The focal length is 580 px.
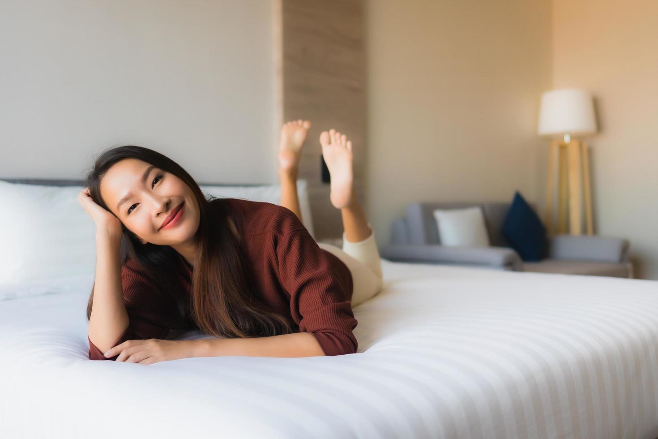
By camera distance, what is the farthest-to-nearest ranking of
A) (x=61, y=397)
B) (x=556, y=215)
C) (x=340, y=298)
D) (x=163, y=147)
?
(x=556, y=215)
(x=163, y=147)
(x=340, y=298)
(x=61, y=397)

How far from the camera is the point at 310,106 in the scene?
10.8 feet

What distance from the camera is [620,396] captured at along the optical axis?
121cm

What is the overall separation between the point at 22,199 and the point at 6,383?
41.3 inches

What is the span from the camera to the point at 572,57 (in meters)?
4.95

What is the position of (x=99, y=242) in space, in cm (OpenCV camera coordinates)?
(-50, 5, 126)

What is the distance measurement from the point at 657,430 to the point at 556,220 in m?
3.83

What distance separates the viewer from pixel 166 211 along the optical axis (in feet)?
4.10

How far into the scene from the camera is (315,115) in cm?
333

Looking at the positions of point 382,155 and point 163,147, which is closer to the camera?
point 163,147

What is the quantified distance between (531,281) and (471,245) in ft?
5.22

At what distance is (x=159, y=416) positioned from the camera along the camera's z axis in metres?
0.83

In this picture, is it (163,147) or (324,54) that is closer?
(163,147)

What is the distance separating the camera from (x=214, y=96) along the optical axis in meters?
2.99

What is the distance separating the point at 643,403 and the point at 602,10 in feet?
14.2

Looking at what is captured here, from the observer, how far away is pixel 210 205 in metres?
1.42

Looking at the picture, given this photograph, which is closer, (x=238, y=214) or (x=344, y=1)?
(x=238, y=214)

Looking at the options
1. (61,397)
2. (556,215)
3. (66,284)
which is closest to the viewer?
(61,397)

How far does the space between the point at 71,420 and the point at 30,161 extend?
178cm

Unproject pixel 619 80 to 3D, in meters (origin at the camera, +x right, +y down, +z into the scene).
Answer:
(2.32, -1.11, 4.65)

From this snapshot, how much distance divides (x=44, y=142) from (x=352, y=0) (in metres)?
1.99

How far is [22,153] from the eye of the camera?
2398 millimetres

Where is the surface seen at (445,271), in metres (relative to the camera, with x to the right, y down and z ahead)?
(0.52, 0.23, 2.59)
